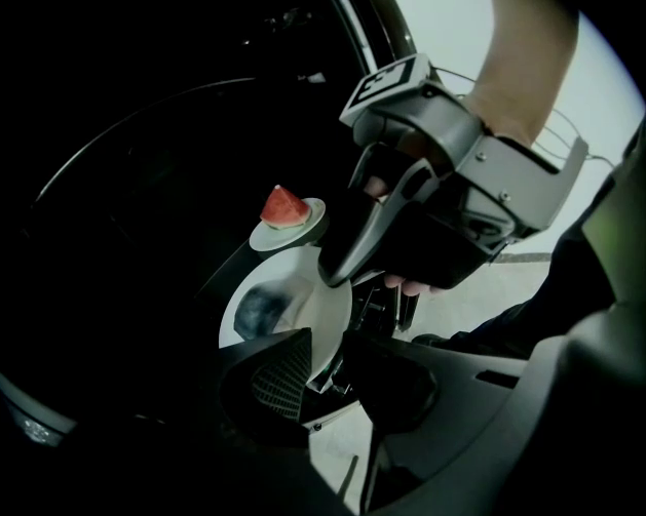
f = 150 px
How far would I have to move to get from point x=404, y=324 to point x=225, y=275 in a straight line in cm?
It comes to 70.1 cm.

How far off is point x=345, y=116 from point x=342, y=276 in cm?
Straight line: 13.4 cm.

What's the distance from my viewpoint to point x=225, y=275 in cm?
Approximately 28.0 cm.

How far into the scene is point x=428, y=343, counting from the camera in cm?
It's about 49.8 cm away.

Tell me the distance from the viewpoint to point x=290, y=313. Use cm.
It's 12.1 cm away.

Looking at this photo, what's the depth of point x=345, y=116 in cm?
Depth: 10.1 cm.

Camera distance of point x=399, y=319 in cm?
The depth is 60.3 cm.

